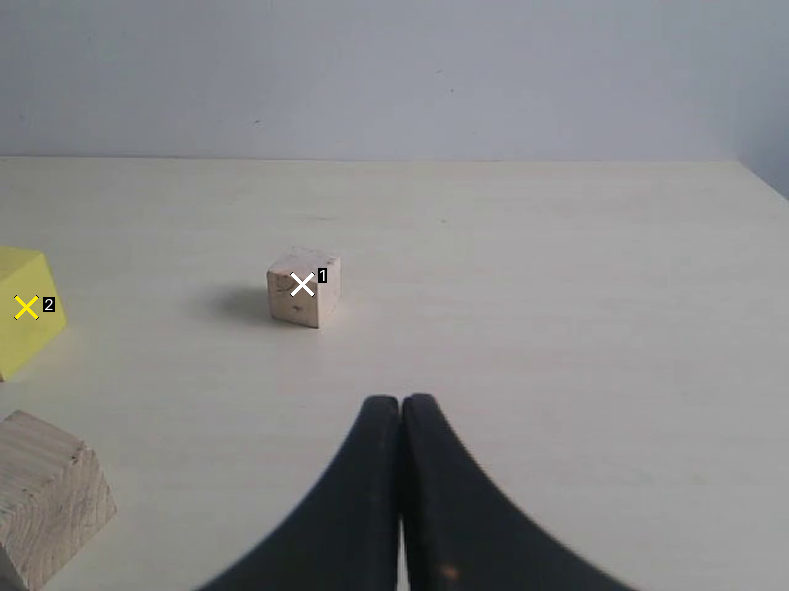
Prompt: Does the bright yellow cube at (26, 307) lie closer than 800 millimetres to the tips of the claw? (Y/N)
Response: Y

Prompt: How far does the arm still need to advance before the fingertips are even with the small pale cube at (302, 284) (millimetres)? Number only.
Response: 289

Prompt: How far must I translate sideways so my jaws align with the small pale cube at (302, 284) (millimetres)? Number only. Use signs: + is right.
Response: -61

